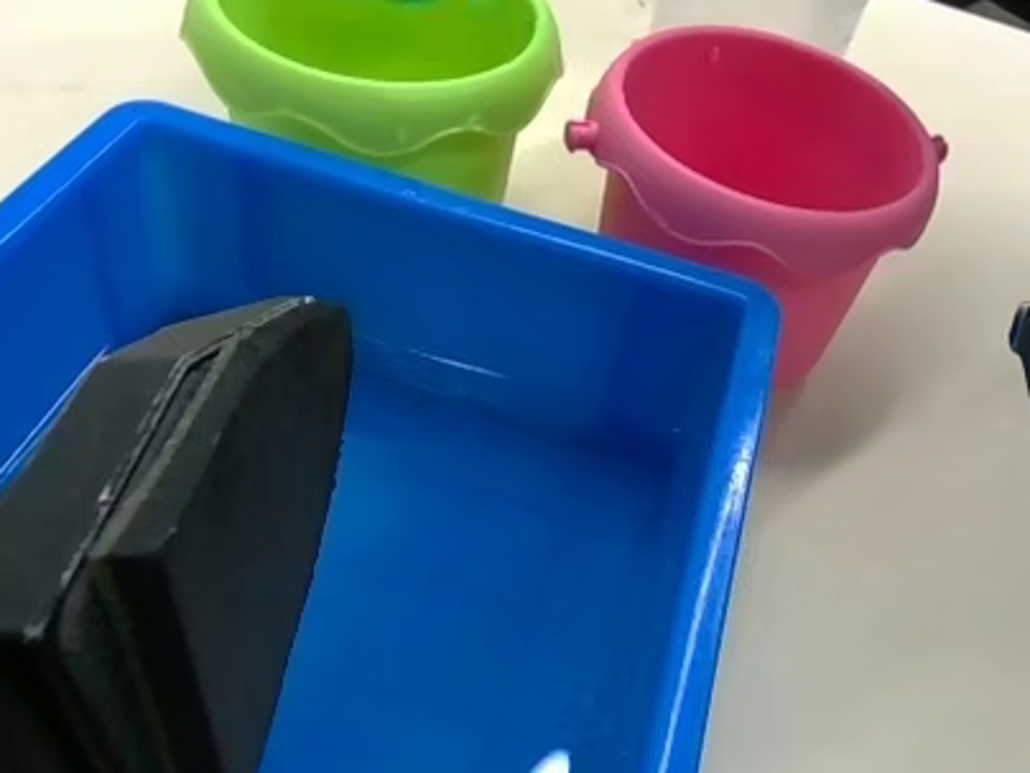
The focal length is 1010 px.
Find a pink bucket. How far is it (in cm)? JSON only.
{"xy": [758, 156], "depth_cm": 37.1}
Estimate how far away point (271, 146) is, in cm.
28.3
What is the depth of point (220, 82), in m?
0.304
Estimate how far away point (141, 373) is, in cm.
7.0
